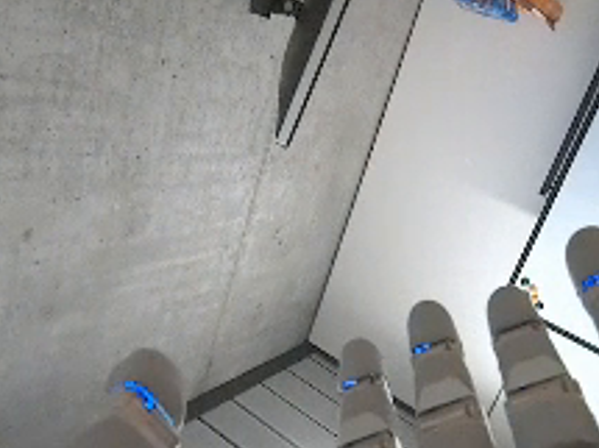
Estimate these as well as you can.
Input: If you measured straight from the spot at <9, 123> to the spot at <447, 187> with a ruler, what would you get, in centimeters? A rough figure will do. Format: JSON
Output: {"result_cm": 175}
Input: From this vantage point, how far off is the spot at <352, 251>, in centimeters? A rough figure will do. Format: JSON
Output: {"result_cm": 279}
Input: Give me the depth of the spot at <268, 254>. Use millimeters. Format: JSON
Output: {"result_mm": 2312}
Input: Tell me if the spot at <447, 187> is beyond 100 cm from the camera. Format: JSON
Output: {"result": true}
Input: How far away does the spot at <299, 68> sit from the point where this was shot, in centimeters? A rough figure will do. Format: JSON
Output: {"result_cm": 113}
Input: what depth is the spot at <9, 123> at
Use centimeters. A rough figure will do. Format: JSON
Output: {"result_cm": 124}
